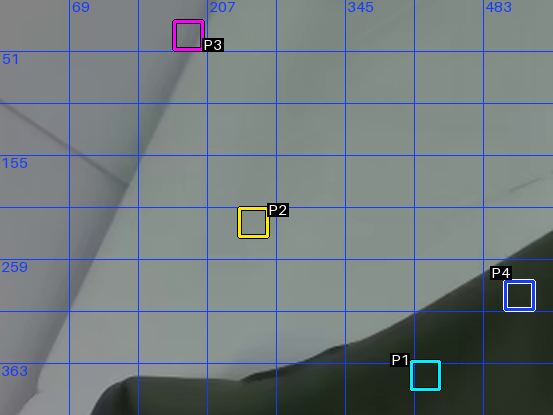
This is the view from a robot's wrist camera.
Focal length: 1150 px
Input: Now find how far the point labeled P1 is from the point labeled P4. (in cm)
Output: 6 cm
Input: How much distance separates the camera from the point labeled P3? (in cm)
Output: 121 cm
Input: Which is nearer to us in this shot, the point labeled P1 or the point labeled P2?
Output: The point labeled P1
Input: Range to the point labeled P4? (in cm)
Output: 48 cm
